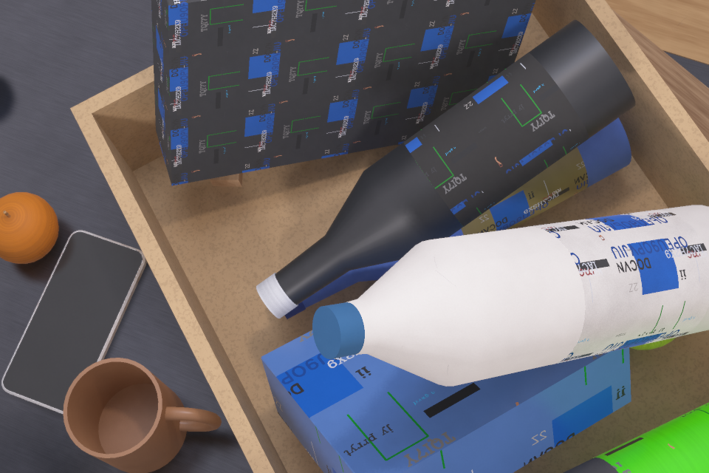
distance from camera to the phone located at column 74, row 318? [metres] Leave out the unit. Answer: 0.969
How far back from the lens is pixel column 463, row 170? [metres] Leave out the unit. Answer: 0.813
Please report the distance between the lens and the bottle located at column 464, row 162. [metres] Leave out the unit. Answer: 0.812
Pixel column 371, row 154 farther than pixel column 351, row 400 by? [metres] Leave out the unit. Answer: 0.202
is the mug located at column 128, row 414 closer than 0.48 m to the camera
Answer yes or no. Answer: no
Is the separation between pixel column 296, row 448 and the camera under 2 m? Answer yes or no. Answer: yes
